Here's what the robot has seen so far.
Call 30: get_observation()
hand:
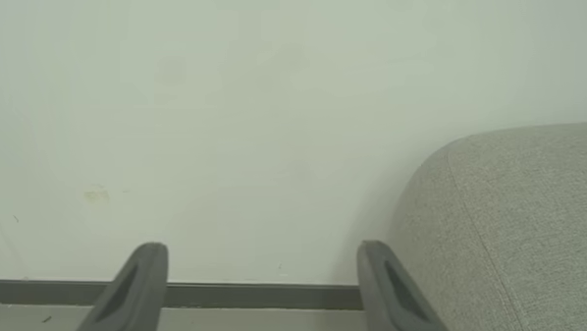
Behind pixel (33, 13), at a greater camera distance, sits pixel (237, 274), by 6.4 inches.
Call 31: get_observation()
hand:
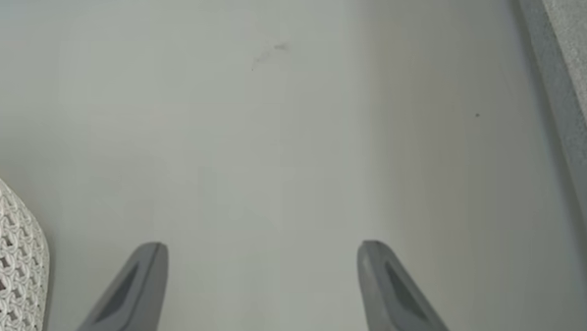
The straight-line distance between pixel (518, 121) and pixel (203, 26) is 9.8 inches.
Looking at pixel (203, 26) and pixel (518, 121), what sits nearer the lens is pixel (518, 121).
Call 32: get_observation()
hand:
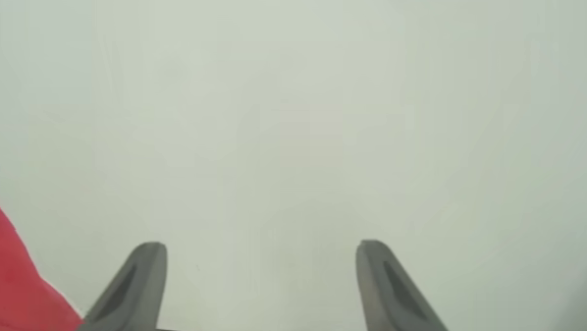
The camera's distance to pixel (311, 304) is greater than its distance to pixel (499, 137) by 6.2 inches.
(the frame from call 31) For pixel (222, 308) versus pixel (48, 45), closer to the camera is pixel (222, 308).
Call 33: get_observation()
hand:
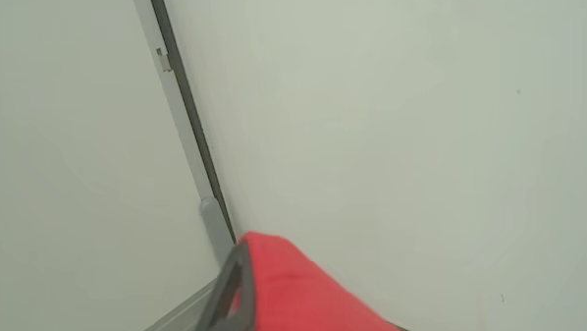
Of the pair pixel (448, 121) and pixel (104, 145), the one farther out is pixel (104, 145).
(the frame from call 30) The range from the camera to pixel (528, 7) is 18.7 inches.
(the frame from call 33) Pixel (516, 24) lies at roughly 18.2 inches from the camera.
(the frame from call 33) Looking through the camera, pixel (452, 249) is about 24.0 inches away.
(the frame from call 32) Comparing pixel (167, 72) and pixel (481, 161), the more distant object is pixel (167, 72).
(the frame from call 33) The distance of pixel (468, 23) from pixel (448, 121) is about 4.1 inches.
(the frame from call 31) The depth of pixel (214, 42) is 15.5 inches.
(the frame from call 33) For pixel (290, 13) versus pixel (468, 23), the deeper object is pixel (290, 13).
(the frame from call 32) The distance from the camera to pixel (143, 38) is 22.1 inches.
